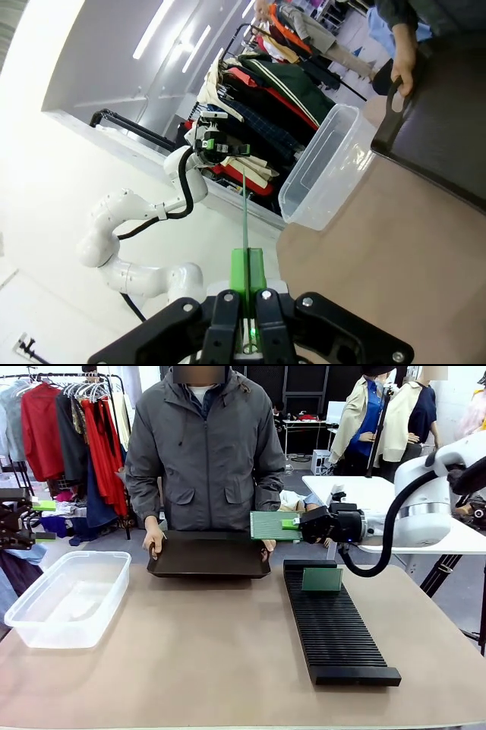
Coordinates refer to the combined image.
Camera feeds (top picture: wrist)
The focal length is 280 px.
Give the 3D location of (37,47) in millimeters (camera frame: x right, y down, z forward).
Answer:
(-1614, -1112, 1496)

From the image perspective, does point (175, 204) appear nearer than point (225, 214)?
Yes

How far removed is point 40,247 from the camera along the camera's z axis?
2121 mm

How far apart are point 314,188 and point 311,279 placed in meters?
0.21

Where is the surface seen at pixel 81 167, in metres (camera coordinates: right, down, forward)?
(-1.236, -0.160, 1.832)

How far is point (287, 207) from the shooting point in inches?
29.62

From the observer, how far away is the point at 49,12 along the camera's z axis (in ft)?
4.56

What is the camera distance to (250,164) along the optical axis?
1.95 m

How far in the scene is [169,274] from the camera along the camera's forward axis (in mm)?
835

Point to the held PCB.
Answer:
(244, 221)

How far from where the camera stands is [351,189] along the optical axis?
631mm

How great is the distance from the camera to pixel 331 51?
2783 mm

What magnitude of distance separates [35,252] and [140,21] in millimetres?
2634

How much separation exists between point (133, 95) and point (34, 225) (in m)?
2.22

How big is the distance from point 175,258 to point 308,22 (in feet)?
9.18

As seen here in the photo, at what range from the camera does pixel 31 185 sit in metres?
1.90

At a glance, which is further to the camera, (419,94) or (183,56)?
(183,56)
